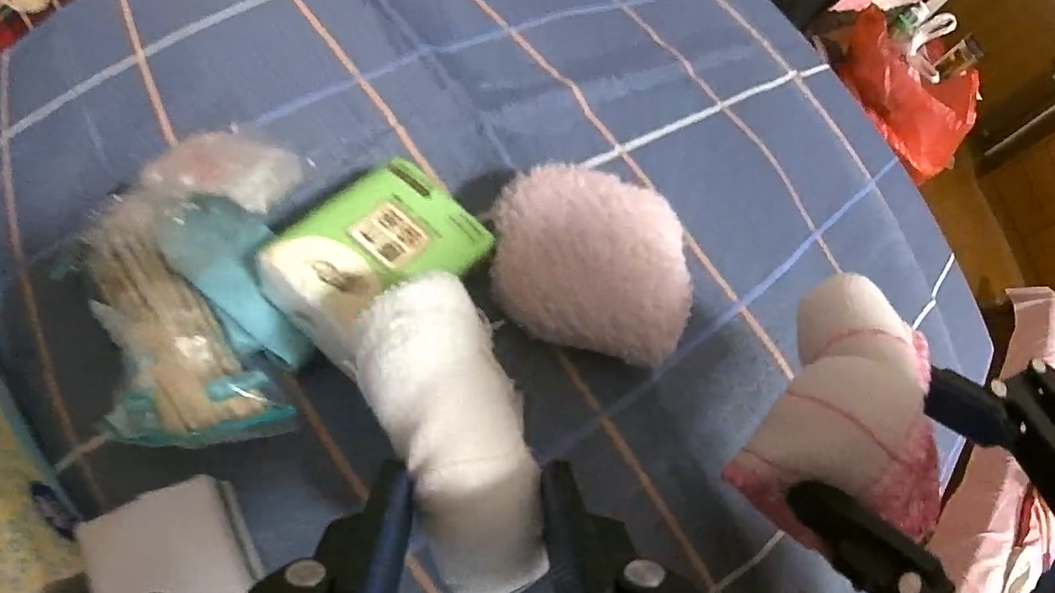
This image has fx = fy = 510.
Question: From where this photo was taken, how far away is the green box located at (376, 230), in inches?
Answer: Approximately 6.3in

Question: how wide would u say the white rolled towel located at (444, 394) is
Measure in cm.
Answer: Approximately 3.2cm

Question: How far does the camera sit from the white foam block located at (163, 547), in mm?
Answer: Approximately 129mm

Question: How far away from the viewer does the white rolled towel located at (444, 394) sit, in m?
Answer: Approximately 0.118m

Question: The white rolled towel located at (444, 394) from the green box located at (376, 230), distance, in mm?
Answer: Approximately 70mm

